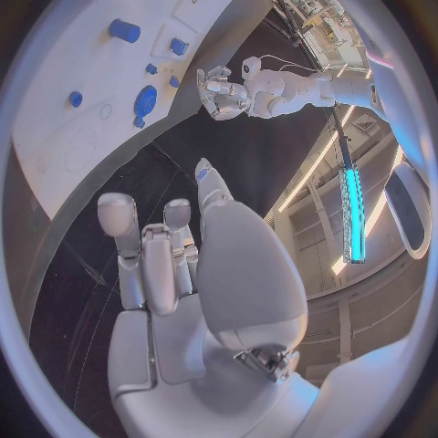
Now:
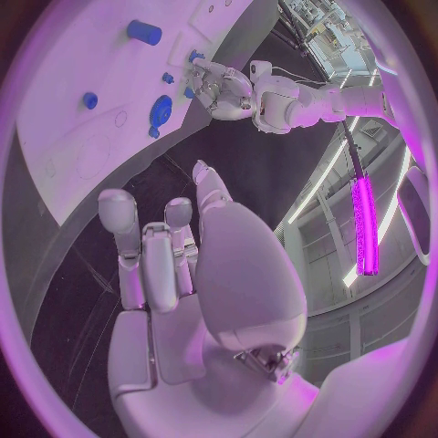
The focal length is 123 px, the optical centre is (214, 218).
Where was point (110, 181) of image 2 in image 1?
[98, 172]
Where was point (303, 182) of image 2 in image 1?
[293, 170]
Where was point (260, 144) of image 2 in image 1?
[250, 132]
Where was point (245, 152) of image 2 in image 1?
[235, 140]
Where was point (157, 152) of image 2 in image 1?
[143, 142]
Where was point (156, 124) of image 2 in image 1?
[141, 114]
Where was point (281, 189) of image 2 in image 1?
[271, 177]
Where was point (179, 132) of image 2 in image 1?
[165, 121]
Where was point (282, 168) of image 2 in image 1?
[272, 156]
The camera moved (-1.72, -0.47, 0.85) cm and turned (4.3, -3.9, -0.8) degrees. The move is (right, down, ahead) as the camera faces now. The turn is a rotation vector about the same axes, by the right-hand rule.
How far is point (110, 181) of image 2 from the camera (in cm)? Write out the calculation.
Match in image 1: (98, 172)
Lens distortion: too large to triangulate
Depth ≈ 19.5 cm
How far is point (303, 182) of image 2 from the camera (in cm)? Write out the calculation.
Match in image 1: (293, 170)
Lens distortion: too large to triangulate
Depth ≈ 109.5 cm
